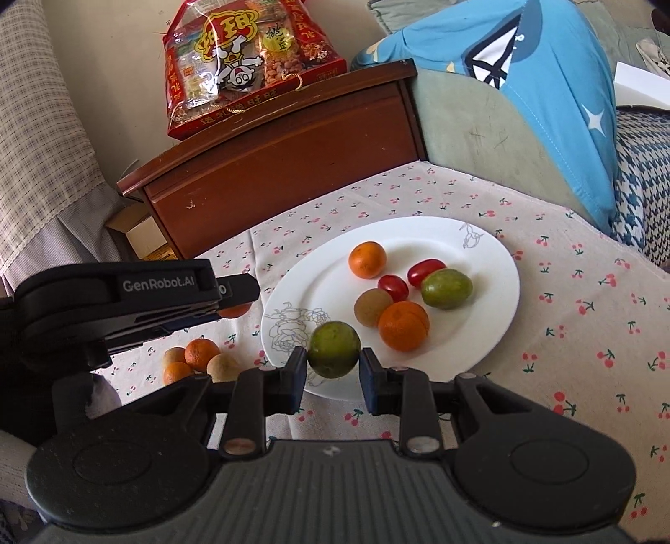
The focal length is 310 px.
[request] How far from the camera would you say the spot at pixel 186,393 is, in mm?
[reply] about 77 mm
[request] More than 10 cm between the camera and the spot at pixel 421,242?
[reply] yes
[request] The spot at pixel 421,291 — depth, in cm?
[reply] about 20.7 cm
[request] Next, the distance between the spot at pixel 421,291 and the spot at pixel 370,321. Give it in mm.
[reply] about 41 mm
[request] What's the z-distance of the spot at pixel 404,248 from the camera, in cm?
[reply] about 28.0 cm
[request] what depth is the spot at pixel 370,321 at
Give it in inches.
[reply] about 8.1 in
